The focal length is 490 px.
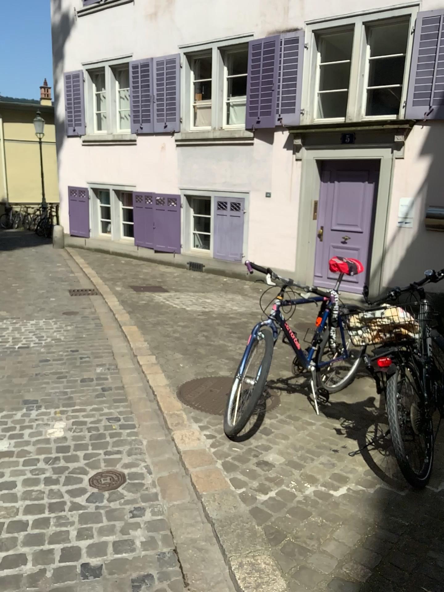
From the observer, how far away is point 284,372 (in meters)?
3.88

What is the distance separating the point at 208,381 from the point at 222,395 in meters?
0.27

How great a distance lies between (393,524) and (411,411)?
0.57m

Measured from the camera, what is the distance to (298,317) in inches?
124

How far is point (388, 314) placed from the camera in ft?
8.36

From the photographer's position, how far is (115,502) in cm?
226

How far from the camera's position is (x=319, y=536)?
202 cm

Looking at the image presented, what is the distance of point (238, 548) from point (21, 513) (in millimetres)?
965

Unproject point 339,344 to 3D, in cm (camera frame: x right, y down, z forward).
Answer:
(78, 34, 331)

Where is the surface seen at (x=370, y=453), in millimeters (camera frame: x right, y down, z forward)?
(831, 899, 2797)

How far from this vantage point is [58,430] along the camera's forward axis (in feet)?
9.63

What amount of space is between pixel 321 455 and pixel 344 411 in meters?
0.68

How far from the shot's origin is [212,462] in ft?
8.42

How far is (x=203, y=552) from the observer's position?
1.97m

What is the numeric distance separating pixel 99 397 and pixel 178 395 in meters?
0.55

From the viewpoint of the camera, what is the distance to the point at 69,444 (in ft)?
9.08

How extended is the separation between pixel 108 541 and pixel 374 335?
60.8 inches

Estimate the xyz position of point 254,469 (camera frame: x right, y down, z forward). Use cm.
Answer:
(16, 89, 251)
